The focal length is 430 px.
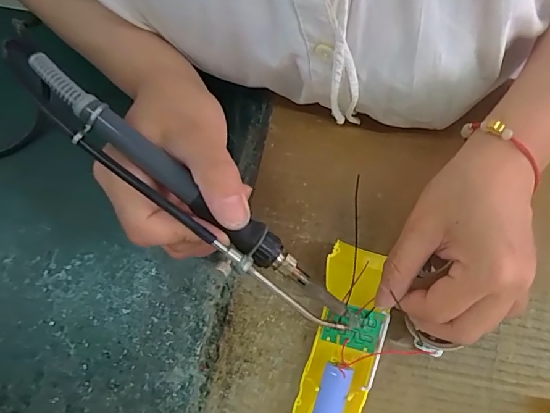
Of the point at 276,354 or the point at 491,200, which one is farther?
the point at 276,354

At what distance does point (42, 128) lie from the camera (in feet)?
1.13

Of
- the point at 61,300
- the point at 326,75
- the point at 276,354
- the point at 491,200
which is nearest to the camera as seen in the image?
the point at 491,200

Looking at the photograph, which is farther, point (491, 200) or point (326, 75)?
point (326, 75)

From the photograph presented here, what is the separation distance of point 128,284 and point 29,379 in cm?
8.3

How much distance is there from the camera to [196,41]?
0.26 metres

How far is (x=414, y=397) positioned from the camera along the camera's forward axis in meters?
0.26

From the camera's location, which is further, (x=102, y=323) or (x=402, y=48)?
(x=102, y=323)

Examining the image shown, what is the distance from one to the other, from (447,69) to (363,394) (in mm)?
198

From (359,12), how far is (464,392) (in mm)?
236

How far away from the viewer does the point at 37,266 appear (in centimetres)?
32.0

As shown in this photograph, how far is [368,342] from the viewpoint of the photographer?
0.25 metres

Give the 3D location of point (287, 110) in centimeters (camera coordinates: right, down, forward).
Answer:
(1.2, -7.0, 32.7)

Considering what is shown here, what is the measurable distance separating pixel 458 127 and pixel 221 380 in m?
0.24

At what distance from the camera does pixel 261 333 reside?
28.7 centimetres

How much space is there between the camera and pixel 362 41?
226mm

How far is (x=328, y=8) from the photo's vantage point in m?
0.21

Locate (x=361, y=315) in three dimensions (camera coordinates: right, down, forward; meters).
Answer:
(0.055, 0.068, 0.256)

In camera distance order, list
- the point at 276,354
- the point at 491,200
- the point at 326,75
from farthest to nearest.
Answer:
the point at 276,354, the point at 326,75, the point at 491,200

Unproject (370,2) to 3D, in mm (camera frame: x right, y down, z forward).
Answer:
(47, -97, 209)

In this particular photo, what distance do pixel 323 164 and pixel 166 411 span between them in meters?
0.20

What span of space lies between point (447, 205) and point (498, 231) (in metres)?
0.03

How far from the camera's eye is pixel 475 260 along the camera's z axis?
199mm
